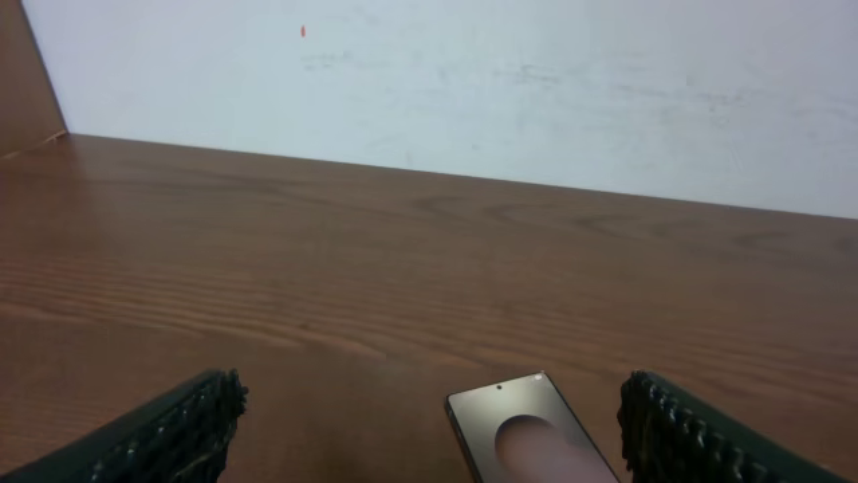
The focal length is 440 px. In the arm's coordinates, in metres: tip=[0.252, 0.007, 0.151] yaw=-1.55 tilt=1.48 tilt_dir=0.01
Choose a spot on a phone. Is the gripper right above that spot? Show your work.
Phone: pixel (526, 442)
Spot straight below the gripper: below the picture
Offset right in the picture ≈ 0.071 m
Offset up in the picture ≈ 0.095 m
Picture right, in the arm's axes = (cos(yaw), sin(yaw)) = (cos(-1.55), sin(-1.55)) = (0.021, -1.000)
Picture up, in the arm's axes = (-sin(yaw), cos(yaw)) = (1.000, 0.021)
Move = offset right * picture right + offset up * picture up = 0.071 * (0.021, -1.000) + 0.095 * (1.000, 0.021) = (0.096, -0.069) m
Goal = tip + move = (0.252, 0.007) + (0.096, -0.069) = (0.348, -0.062) m
Length of the move = sqrt(0.096^2 + (-0.069)^2) = 0.118 m
Lined up (within 0.02 m)? 0.118 >= 0.02, so no
